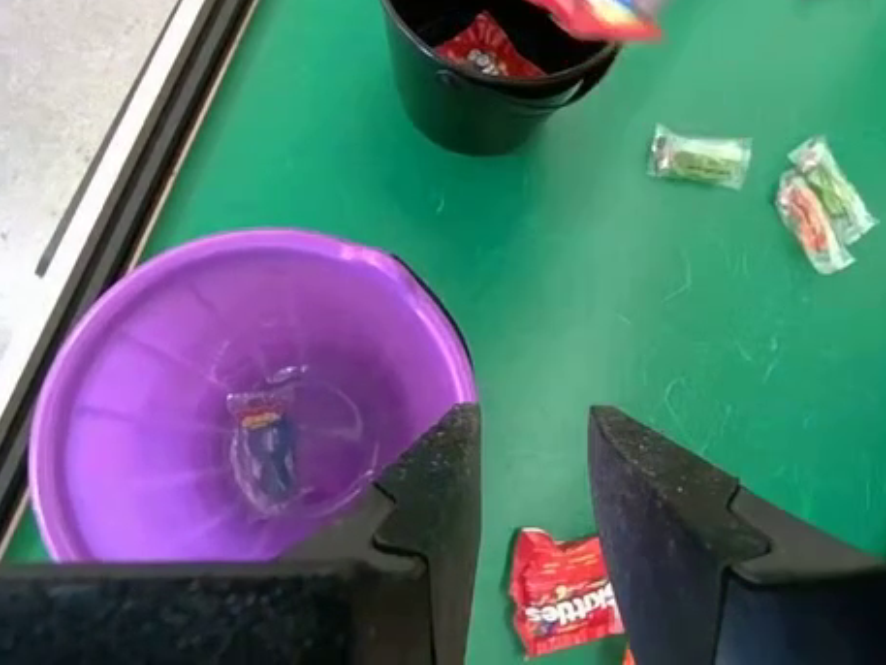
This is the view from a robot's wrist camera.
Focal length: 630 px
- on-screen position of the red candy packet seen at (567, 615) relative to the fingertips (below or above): below
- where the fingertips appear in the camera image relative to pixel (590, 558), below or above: above
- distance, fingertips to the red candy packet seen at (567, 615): 29.7 centimetres
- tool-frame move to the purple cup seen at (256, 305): 11.8 centimetres to the left / 4.0 centimetres down / 18.9 centimetres forward
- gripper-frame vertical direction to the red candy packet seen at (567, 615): down
